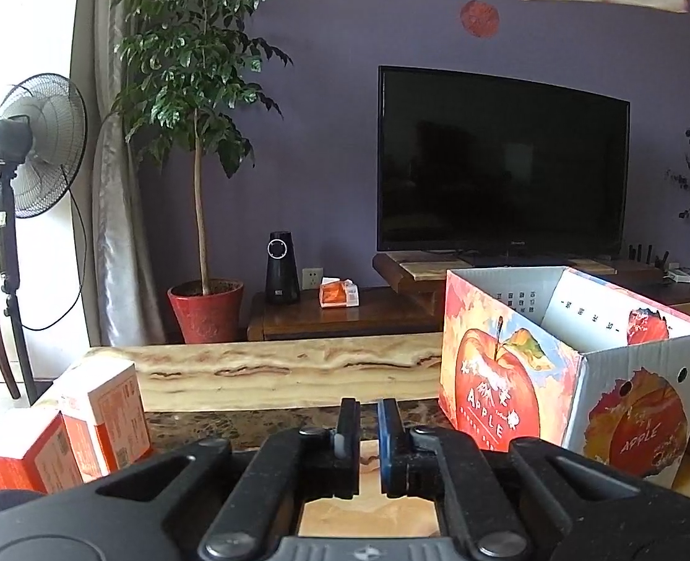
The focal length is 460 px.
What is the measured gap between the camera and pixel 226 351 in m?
0.926

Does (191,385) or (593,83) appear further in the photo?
(593,83)

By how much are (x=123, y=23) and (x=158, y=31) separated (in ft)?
0.790

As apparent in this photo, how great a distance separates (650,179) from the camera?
1.992 metres

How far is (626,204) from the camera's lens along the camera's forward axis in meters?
2.007

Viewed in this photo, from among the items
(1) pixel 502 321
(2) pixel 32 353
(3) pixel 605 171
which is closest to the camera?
(1) pixel 502 321

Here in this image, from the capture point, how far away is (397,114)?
1487mm

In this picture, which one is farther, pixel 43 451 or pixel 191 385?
pixel 191 385

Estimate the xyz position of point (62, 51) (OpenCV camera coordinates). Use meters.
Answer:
(-0.933, -0.759, 1.160)

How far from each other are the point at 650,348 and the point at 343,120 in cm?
159.2

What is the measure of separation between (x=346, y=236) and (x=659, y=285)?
1.484m

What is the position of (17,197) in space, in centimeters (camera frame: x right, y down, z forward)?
(-99.5, -26.2, 111.6)

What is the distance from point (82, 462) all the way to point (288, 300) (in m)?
1.213

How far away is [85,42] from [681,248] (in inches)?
117.76

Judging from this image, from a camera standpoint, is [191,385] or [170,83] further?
[170,83]

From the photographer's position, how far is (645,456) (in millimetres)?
387

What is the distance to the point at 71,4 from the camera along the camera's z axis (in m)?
1.122

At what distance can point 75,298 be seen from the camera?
4.409 ft

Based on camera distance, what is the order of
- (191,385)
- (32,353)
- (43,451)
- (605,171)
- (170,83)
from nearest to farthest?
(43,451) → (191,385) → (170,83) → (32,353) → (605,171)

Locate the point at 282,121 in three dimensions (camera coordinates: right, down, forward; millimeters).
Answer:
(-247, -622, 1712)

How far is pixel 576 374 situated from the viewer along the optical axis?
1.136 ft

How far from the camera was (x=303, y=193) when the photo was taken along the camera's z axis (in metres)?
1.798

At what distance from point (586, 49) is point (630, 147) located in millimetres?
545
